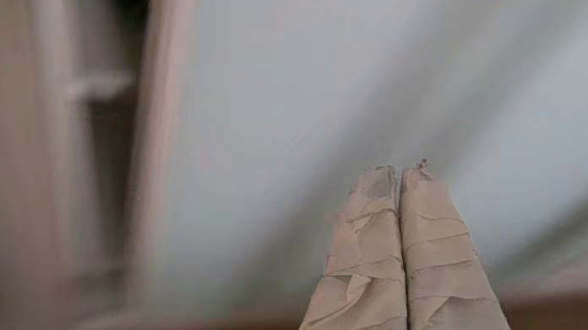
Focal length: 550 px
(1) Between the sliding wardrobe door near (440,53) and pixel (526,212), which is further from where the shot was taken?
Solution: I think pixel (526,212).
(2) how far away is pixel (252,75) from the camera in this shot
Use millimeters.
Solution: Depth: 449 mm.
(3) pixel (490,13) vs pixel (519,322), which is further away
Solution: It's pixel (519,322).
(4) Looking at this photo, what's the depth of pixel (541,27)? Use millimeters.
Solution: Approximately 449 mm.
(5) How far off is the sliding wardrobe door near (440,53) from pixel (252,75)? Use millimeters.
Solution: The distance is about 156 mm.
